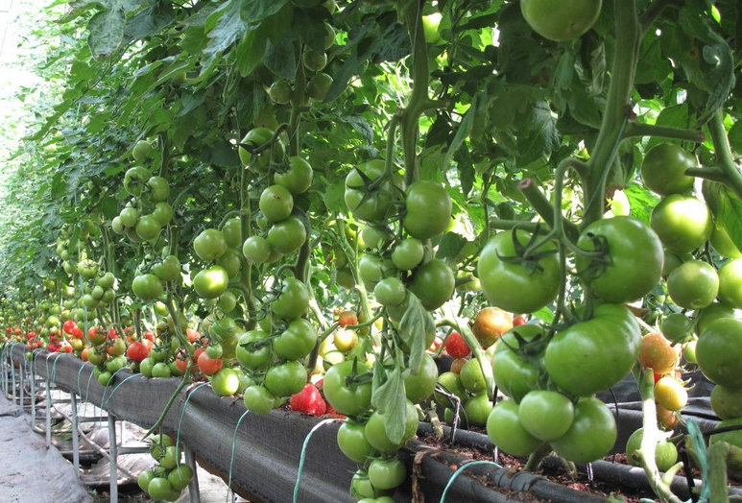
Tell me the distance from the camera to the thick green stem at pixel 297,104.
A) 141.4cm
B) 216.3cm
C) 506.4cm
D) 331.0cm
A
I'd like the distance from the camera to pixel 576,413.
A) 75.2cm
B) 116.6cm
A
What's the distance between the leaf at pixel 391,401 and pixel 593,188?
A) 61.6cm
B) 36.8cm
B
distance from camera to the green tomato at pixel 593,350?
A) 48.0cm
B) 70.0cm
B
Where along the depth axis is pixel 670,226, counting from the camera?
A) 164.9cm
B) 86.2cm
B
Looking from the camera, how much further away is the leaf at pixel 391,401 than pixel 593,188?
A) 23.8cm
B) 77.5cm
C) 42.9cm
A
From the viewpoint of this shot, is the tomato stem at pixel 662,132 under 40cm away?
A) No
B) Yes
A
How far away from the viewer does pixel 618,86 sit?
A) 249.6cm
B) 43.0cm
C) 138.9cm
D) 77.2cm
D
